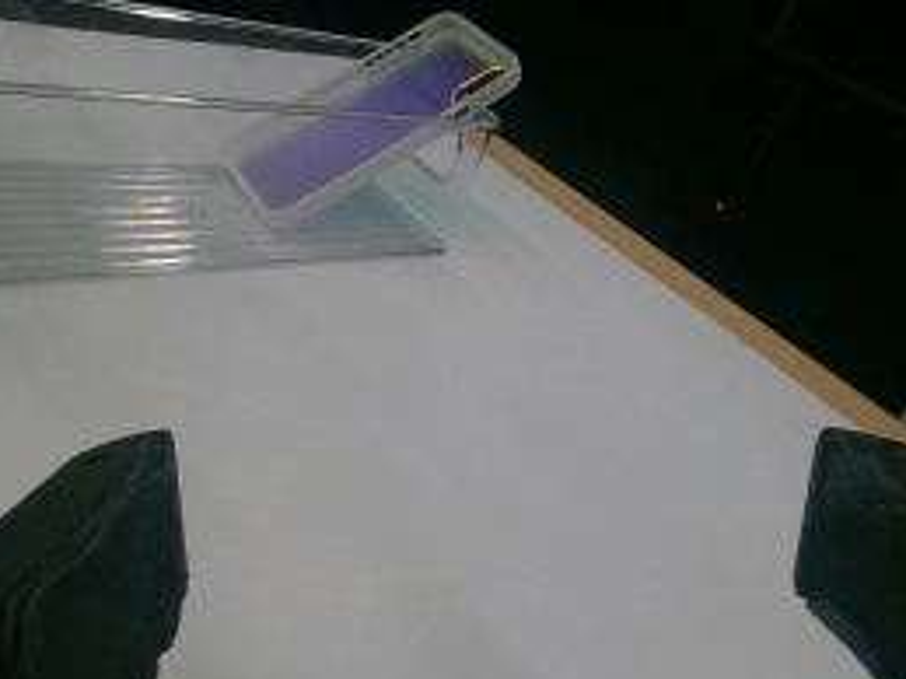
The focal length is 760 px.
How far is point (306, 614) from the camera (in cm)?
21.0
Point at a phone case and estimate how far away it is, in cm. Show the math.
Location: (295, 159)
Edge pixels: (245, 190), (494, 41)
Span in the image = sqrt((494 - 245)^2 + (190 - 41)^2) = 290 px
Real span: about 14.6 cm
Depth = focal length * real span / span in the image = 760 * 14.6 / 290 = 38.3 cm
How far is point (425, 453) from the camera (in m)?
0.278
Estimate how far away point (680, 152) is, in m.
1.587
